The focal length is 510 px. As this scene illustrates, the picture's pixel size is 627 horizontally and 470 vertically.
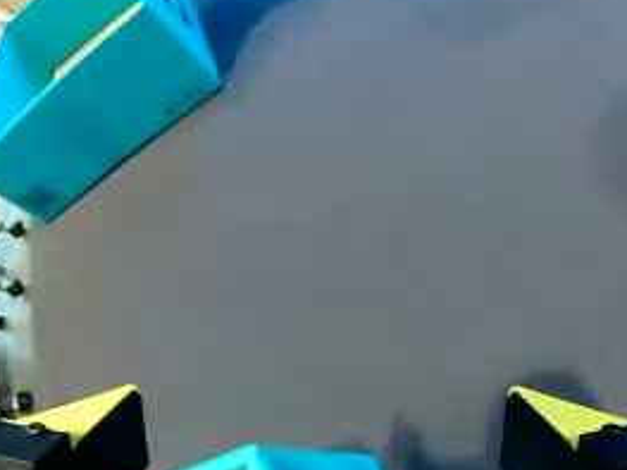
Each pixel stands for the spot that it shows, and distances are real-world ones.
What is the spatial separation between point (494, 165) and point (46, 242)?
1.747 feet

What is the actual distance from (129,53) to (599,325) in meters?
0.476

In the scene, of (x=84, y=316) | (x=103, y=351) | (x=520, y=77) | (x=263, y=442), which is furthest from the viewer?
(x=84, y=316)

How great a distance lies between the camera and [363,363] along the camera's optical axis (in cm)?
34.4

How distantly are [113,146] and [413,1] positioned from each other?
0.370m

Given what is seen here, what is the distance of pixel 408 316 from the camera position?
1.129 ft

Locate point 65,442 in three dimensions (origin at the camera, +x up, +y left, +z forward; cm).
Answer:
(-3.7, 4.4, 7.6)

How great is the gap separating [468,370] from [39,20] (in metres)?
0.825

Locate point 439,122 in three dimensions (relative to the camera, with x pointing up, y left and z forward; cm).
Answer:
(9.1, -10.3, 39.6)

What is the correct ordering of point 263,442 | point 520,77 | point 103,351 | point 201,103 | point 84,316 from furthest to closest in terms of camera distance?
point 201,103
point 84,316
point 103,351
point 520,77
point 263,442

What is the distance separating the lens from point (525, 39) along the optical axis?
391 mm

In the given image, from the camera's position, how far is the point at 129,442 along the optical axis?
0.333ft

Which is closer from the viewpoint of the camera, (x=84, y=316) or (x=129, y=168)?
(x=84, y=316)

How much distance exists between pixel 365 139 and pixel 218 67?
23.8 cm

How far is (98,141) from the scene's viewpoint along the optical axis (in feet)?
1.746

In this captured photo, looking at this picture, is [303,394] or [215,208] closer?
[303,394]

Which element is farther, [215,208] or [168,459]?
[215,208]

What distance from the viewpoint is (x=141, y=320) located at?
0.453 metres

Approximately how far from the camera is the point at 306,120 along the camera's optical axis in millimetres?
464

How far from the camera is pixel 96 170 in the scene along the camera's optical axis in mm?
563

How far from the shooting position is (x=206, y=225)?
18.28 inches

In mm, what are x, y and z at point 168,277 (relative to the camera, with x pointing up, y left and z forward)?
(-41, 137, 460)

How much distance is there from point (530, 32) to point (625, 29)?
3.49 inches
